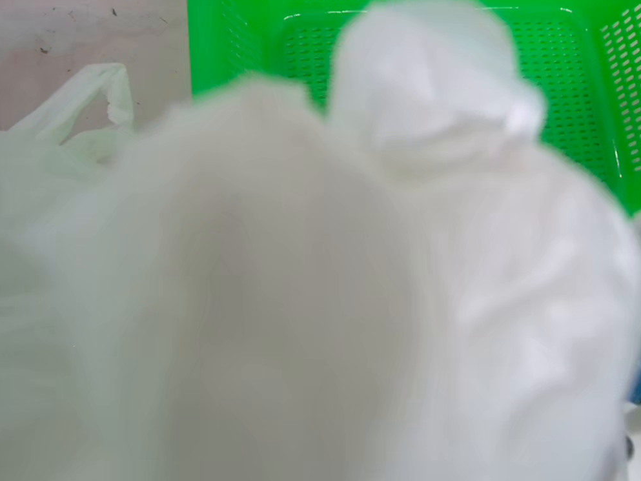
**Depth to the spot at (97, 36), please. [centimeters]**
The depth is 37.9 cm.

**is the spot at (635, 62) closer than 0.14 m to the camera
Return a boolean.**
False

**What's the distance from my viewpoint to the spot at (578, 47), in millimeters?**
361 mm from the camera.

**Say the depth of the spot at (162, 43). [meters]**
It's 0.377 m away.

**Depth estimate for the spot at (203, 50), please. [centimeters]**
Estimated at 27.4 cm.

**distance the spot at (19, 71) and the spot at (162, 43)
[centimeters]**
Approximately 10.1 cm.

